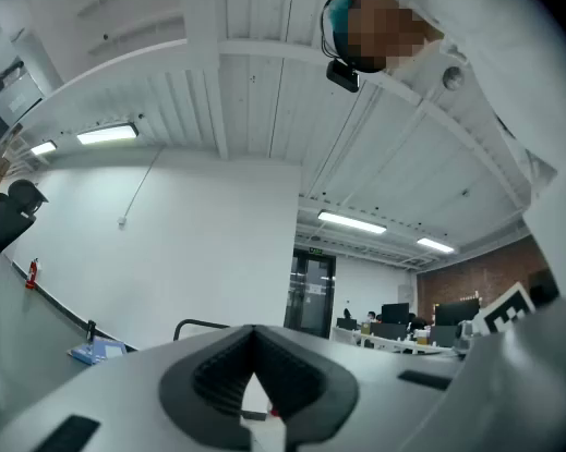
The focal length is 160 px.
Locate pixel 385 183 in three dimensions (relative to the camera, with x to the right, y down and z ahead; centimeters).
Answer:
(147.1, -62.4, 222.4)

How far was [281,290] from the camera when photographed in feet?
4.59

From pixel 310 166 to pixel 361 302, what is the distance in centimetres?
396.3

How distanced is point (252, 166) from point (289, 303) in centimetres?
330.8

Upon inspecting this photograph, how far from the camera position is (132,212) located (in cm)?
137.8

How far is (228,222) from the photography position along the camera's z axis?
155.8 cm

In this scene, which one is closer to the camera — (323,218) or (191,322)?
(191,322)

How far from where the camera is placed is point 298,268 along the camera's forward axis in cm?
425.3

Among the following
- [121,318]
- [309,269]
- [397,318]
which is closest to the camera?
[121,318]

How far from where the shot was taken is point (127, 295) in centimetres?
103.8

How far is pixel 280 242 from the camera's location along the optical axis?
159.2 cm

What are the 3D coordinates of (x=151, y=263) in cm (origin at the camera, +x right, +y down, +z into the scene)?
(-123.5, 33.0, 122.4)

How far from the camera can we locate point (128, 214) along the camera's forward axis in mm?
1362

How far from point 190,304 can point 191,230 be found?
70.6 centimetres

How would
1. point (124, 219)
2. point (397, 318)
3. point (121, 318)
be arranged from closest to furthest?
point (121, 318)
point (124, 219)
point (397, 318)

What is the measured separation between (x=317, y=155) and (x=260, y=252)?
1.37 m

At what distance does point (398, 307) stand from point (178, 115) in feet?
13.35

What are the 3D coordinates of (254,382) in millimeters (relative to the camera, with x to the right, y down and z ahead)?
(-181, 1237, 951)

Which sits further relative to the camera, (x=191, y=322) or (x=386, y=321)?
(x=386, y=321)

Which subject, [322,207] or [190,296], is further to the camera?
[322,207]

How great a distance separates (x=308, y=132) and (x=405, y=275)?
561.3 centimetres

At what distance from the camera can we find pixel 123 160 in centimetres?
163.9

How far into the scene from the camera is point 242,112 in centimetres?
155.3
